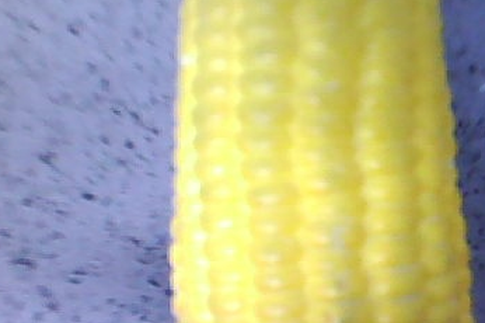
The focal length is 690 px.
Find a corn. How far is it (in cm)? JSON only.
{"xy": [320, 253], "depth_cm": 9.0}
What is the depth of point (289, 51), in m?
0.09
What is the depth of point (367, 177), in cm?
9.2
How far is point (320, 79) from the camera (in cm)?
9.1
